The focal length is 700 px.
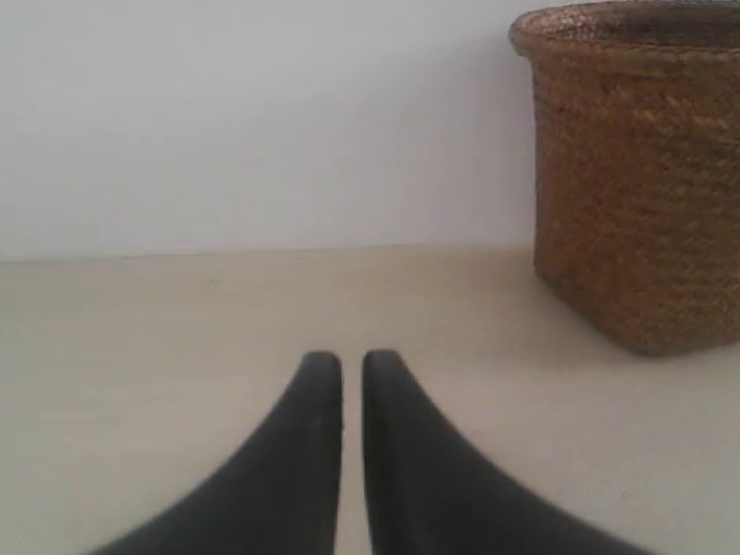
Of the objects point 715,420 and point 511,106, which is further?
point 511,106

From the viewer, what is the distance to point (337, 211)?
0.705 m

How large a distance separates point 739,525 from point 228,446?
0.297m

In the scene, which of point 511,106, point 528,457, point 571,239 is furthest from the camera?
point 511,106

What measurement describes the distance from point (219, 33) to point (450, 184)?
0.857 feet

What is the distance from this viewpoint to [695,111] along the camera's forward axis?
0.432 meters

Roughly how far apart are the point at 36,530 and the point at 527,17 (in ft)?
1.615

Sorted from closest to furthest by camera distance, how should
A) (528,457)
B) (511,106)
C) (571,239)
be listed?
(528,457), (571,239), (511,106)

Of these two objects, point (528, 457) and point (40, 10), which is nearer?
point (528, 457)

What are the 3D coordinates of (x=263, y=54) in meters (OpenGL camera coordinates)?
(-0.096, 0.202, -0.623)

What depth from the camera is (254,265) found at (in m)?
0.692

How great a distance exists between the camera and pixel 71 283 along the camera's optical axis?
665mm

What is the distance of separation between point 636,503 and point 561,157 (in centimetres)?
24.4

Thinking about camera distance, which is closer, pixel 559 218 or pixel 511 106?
pixel 559 218

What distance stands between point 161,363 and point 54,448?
0.103 metres

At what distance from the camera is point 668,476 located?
429mm

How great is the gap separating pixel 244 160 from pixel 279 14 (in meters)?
0.142

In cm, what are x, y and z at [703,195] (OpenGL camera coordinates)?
(21.7, 5.4, -46.2)

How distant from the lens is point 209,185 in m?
0.686

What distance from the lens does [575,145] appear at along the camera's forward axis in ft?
1.640

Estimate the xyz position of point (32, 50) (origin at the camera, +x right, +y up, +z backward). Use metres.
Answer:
(-0.301, 0.202, -0.613)

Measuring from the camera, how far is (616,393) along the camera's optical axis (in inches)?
19.63

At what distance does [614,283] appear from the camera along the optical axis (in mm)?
524
